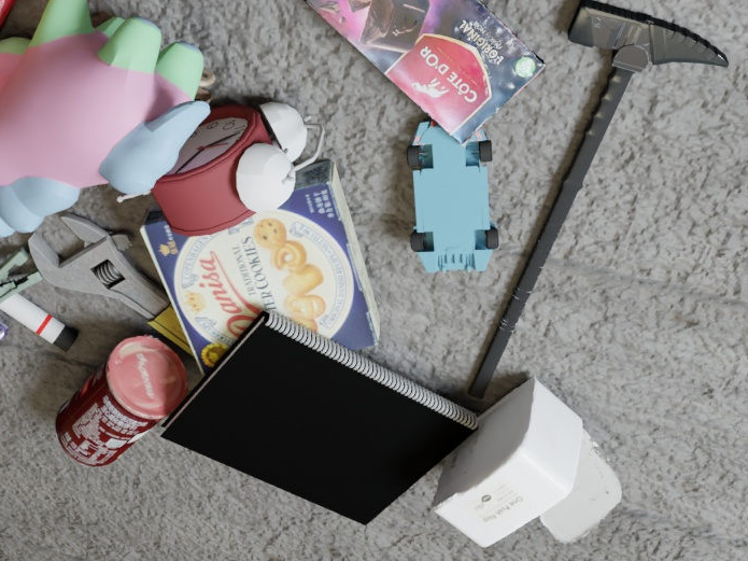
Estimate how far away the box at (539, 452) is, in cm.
76.8
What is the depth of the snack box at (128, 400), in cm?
83.2
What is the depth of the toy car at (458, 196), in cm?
68.5
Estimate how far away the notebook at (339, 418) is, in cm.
78.2
